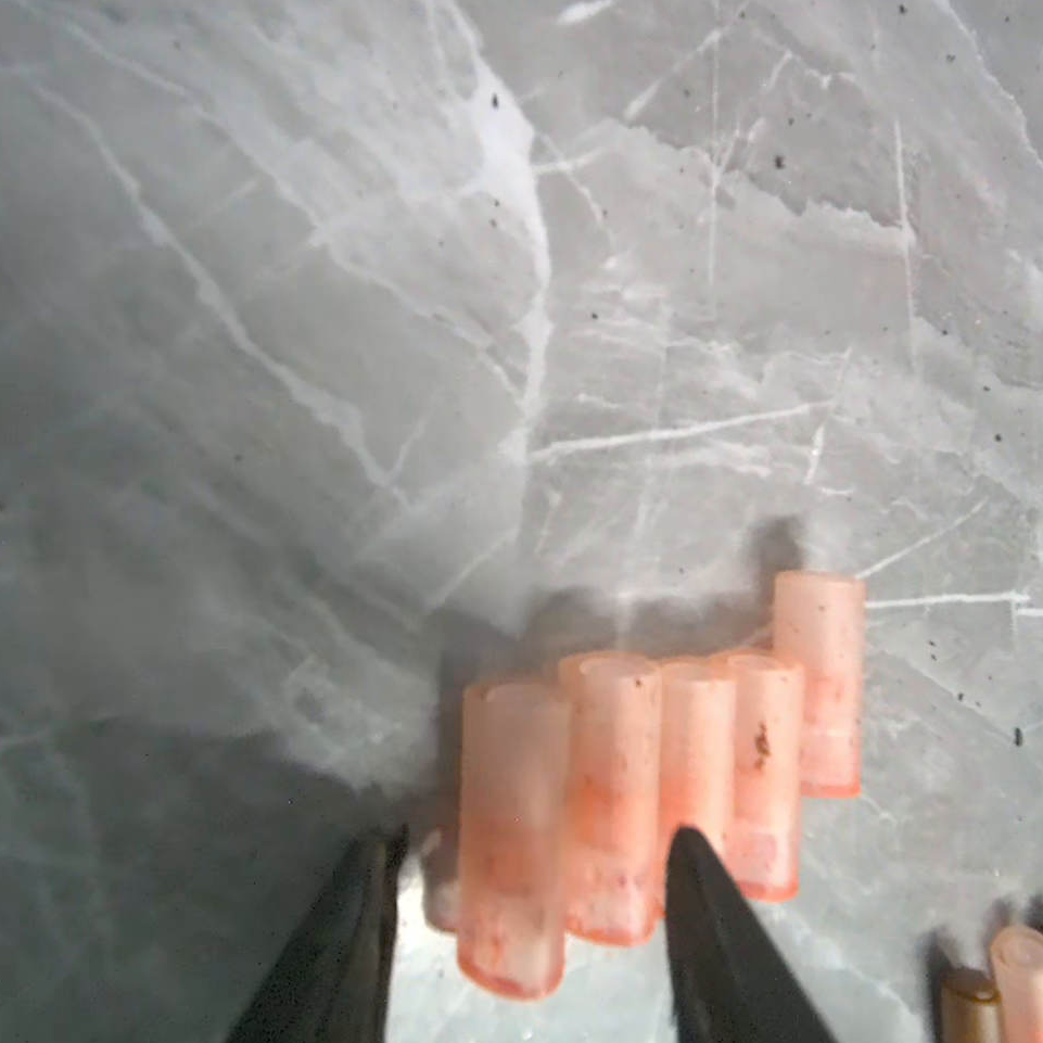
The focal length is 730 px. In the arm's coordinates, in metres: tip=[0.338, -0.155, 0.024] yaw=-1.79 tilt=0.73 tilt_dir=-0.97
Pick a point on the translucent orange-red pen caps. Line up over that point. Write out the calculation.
Translucent orange-red pen caps: pixel (660, 759)
Where the gripper would land: (532, 858)
Error right in the picture ~ 0.023 m
Error up in the picture ~ 0.008 m
Picture right, in the arm's axes = (cos(yaw), sin(yaw)) = (cos(-1.79), sin(-1.79)) = (-0.217, -0.976)
Picture up, in the arm's axes = (-sin(yaw), cos(yaw)) = (0.976, -0.217)
Move = error right * picture right + error up * picture up = 0.023 * (-0.217, -0.976) + 0.008 * (0.976, -0.217) = (0.003, -0.024) m
New position = tip + move = (0.338, -0.155) + (0.003, -0.024) = (0.341, -0.179) m
Distance to move = sqrt(0.003**2 + (-0.024)**2) = 0.024 m
Lined up to begin with (within 0.02 m)? 0.024 >= 0.02, so no
